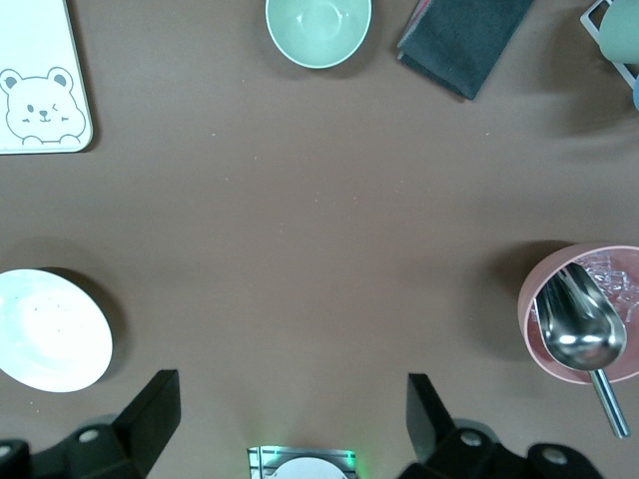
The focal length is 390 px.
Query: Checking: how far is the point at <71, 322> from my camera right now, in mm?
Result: 641 millimetres
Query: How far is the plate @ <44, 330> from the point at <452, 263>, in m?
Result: 0.681 metres
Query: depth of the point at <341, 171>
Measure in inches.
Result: 21.4 inches
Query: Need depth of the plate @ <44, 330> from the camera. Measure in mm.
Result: 650 millimetres
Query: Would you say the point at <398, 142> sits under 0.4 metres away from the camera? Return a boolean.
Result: false
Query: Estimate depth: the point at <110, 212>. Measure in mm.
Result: 583 millimetres
